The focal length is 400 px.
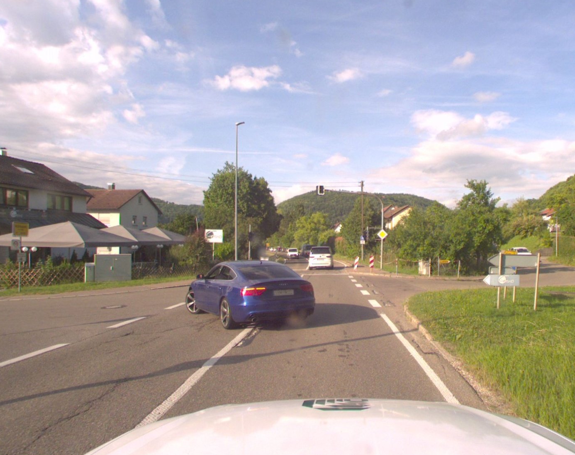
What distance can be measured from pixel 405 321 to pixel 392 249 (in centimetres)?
3369

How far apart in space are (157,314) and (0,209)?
88.4 feet

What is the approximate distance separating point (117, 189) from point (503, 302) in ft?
175

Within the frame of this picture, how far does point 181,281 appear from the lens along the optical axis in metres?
22.6

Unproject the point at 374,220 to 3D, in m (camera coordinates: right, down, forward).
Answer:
(11.83, -0.93, 52.44)

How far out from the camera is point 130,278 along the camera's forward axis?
24.3 metres

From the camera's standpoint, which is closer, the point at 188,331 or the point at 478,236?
the point at 188,331

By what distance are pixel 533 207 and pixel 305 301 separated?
267 ft

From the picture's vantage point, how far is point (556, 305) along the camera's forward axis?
1146 centimetres

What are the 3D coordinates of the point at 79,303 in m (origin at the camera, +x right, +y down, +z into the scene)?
(-7.49, 2.77, 15.55)

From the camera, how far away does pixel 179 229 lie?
1943 inches

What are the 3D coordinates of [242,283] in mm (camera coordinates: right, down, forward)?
(-817, 1077, 7953)

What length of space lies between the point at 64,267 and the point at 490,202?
26934 millimetres

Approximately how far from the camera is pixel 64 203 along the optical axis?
40089mm

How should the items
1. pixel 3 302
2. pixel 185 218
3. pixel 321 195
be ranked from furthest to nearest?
1. pixel 185 218
2. pixel 321 195
3. pixel 3 302

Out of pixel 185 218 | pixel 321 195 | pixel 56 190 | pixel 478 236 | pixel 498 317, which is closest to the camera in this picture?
pixel 498 317

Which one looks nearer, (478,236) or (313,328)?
(313,328)

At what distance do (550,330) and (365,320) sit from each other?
152 inches

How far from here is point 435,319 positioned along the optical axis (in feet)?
25.5

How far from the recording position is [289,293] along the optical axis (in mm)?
7840

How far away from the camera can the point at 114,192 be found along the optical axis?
181 ft

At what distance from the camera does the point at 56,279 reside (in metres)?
23.3

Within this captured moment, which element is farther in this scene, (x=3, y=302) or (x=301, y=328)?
(x=3, y=302)
